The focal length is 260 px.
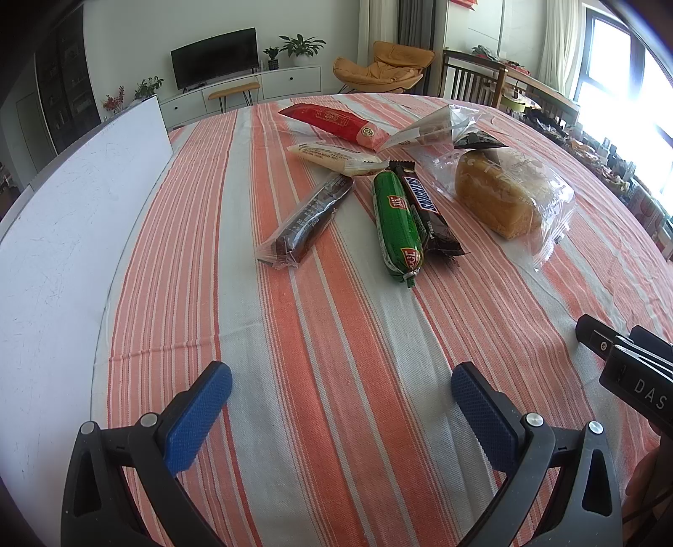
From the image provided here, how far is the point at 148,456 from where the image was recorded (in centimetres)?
4.4

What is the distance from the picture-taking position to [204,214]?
0.609 feet

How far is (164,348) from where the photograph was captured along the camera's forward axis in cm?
11.8

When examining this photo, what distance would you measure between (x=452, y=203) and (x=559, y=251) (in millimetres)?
109

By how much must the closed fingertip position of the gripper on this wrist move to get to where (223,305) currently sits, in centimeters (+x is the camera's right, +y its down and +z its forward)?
(-6.5, -2.5, 0.5)

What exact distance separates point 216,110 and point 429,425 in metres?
2.83

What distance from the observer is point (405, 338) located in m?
0.12

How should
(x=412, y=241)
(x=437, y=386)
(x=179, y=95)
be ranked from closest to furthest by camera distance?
(x=437, y=386)
(x=412, y=241)
(x=179, y=95)

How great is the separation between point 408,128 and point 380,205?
0.402 ft

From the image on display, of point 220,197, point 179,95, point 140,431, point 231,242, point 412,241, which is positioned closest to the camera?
point 140,431

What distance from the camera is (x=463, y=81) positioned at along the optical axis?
4.715ft

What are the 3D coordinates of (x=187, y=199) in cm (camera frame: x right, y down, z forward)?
(-14.3, -8.4, 20.3)

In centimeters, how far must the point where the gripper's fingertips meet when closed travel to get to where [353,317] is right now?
2.1

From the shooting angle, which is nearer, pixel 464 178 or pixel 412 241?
pixel 412 241

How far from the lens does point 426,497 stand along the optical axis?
78mm

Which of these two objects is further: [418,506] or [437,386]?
[437,386]

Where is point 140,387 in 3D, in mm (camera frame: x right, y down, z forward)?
(-109, 54, 103)

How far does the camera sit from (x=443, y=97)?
1735 mm

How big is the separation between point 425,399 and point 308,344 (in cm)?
6.1

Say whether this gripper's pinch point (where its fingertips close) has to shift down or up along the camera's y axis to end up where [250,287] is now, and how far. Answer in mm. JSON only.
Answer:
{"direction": "up", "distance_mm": 36}

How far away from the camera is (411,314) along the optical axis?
132 mm

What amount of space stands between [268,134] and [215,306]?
25.9 cm

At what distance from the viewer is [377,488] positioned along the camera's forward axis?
8.3cm

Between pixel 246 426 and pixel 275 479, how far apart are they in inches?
1.06

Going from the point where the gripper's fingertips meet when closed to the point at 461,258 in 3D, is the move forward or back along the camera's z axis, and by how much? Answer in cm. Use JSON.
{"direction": "forward", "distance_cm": 2.6}

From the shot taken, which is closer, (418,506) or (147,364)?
(418,506)

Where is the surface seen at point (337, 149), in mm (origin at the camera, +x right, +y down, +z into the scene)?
(-2, -119, 199)
